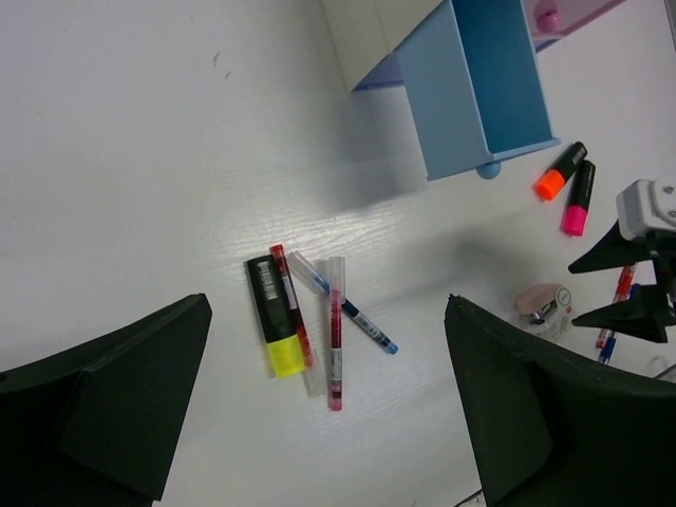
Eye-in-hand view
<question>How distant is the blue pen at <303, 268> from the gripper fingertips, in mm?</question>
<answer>The blue pen at <303, 268> is 228 mm away.</answer>
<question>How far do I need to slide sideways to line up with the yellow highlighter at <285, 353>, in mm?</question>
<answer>41 mm left, roughly.</answer>
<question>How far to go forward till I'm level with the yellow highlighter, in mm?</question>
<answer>Around 82 mm to go.</answer>
